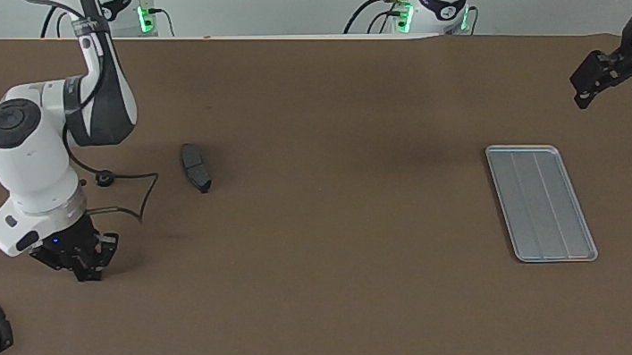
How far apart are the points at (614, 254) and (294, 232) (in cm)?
55.6
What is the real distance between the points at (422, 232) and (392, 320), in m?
0.172
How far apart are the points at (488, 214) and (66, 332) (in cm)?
73.9
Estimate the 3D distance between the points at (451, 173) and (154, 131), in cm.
58.3
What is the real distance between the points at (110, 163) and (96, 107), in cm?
33.2
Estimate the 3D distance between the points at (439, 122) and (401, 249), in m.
0.301
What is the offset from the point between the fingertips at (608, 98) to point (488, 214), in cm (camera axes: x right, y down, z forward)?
-8.6, 19.0, 21.7
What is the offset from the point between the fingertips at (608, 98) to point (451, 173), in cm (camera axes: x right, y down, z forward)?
-13.5, 11.9, 27.2
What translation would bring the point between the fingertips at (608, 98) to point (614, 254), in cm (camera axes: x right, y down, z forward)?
11.9, 25.5, 18.0
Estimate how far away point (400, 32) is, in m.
1.420
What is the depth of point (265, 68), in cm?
119.3
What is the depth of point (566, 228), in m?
0.972
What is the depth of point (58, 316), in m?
0.866
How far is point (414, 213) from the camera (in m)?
0.990
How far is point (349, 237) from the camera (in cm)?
96.0
